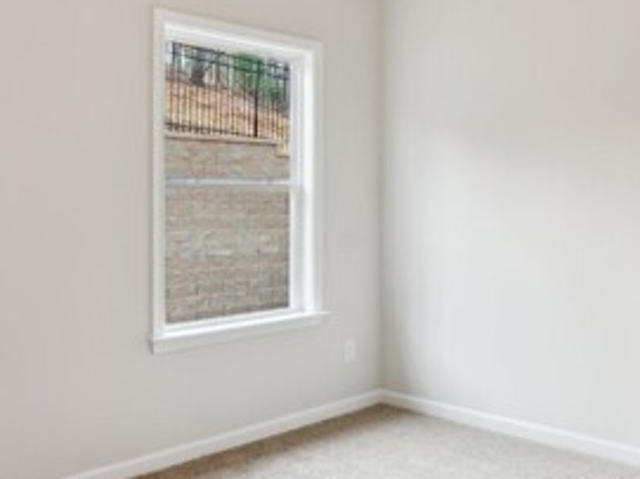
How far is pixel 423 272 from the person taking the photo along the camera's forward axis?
14.7ft

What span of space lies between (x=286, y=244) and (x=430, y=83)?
1168mm

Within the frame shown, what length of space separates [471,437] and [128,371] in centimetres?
164

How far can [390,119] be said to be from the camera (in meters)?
4.62

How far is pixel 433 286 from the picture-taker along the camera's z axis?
4.42 meters

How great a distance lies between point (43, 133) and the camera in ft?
11.4

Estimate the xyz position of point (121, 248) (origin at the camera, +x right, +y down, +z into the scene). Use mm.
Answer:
(-818, 28, 3716)

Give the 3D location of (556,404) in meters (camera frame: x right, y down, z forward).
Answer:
(1.15, 0.81, 3.84)

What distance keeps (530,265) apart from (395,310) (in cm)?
100

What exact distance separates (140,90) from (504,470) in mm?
2321

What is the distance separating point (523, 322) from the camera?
156 inches

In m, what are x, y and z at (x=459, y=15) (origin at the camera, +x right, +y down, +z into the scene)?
(0.74, -1.21, 4.18)

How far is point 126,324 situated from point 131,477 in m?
0.66

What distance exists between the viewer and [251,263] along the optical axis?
4.28 metres

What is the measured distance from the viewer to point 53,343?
11.7 feet

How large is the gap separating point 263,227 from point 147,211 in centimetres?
71

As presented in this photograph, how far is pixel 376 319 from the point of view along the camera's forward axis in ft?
15.5

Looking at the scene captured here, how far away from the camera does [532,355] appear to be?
12.9 feet

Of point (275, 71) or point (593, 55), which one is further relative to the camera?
point (275, 71)

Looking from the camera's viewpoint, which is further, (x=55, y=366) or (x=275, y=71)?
(x=275, y=71)
